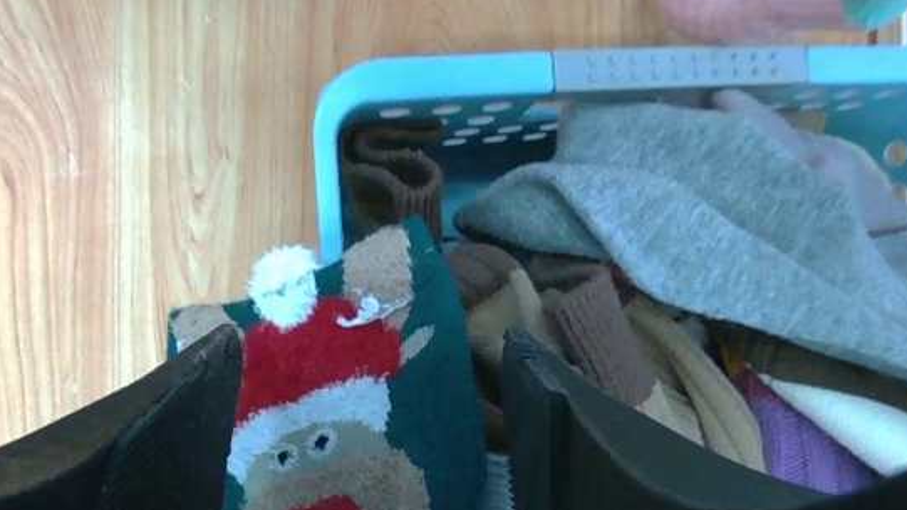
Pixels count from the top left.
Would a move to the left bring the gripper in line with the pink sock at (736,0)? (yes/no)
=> No.
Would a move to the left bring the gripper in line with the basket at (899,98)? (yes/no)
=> No.
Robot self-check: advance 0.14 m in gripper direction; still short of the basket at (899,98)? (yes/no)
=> No.
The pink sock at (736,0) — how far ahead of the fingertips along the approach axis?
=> 9.6 cm.
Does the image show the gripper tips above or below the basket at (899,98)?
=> Below.
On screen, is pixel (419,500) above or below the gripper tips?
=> Below.
